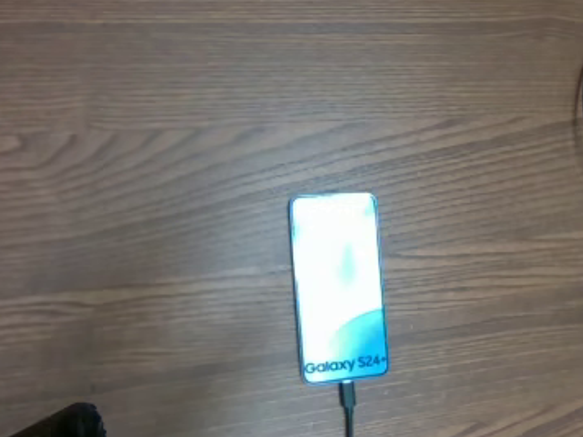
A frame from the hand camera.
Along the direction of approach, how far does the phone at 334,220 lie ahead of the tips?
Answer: 34.8 cm
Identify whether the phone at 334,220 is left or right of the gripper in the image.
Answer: left
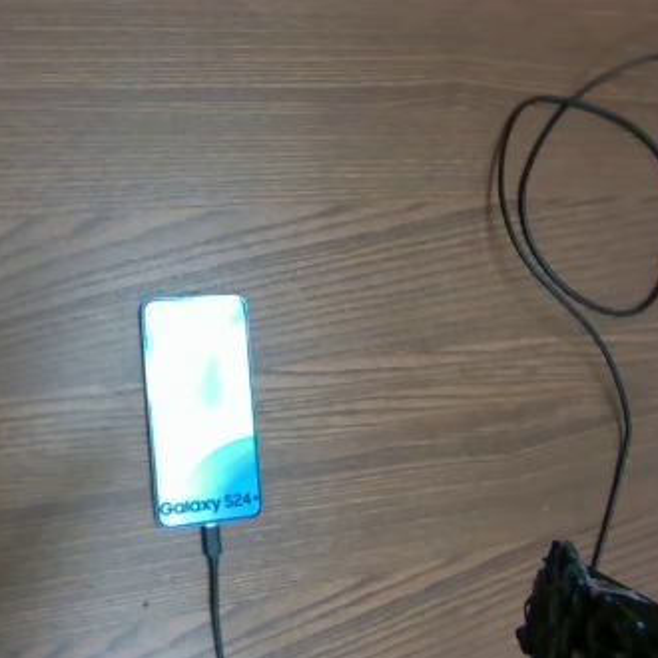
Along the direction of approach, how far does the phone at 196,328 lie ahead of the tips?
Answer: 34.8 cm
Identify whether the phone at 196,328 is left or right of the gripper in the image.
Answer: left
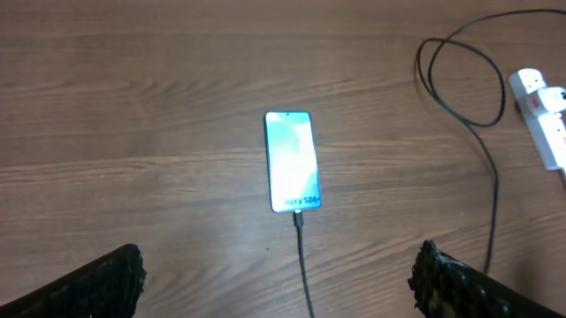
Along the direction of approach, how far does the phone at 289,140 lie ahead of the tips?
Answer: 34.6 cm
